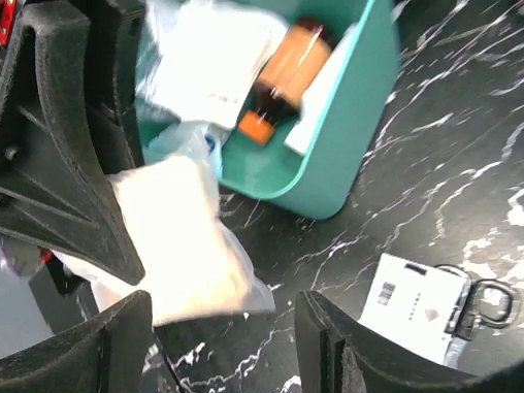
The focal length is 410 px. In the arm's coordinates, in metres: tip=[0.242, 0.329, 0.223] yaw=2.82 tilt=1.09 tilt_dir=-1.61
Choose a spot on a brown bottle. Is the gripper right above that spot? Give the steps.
Brown bottle: at (303, 52)
Where the gripper would land: (344, 302)
Offset right in the image ≈ -0.012 m
Offset up in the image ≈ 0.191 m
Image right, in the arm's axes = (cos(yaw), sin(yaw)) = (cos(2.82), sin(2.82)) = (-0.949, 0.316)
Image up, in the arm's axes = (-sin(yaw), cos(yaw)) = (-0.316, -0.949)
Move = offset right · image right + offset up · image up = -0.012 · (-0.949, 0.316) + 0.191 · (-0.316, -0.949) = (-0.049, -0.185) m
Target = tip + move = (0.242, 0.329) + (-0.049, -0.185) = (0.193, 0.144) m
Distance to move = √((-0.049)² + (-0.185)²) = 0.191 m
Lined up (within 0.02 m)? 0.191 ≥ 0.02, so no
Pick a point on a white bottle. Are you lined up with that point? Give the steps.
White bottle: at (316, 97)
Where the gripper would land: (344, 302)
Offset right in the image ≈ -0.004 m
Offset up in the image ≈ 0.151 m
Image right, in the arm's axes = (cos(yaw), sin(yaw)) = (cos(2.82), sin(2.82)) = (-0.949, 0.316)
Image up, in the arm's axes = (-sin(yaw), cos(yaw)) = (-0.316, -0.949)
Move = offset right · image right + offset up · image up = -0.004 · (-0.949, 0.316) + 0.151 · (-0.316, -0.949) = (-0.044, -0.145) m
Target = tip + move = (0.242, 0.329) + (-0.044, -0.145) = (0.198, 0.184) m
Distance to move = √((-0.044)² + (-0.145)²) = 0.152 m
Lined up (within 0.02 m)? 0.152 ≥ 0.02, so no
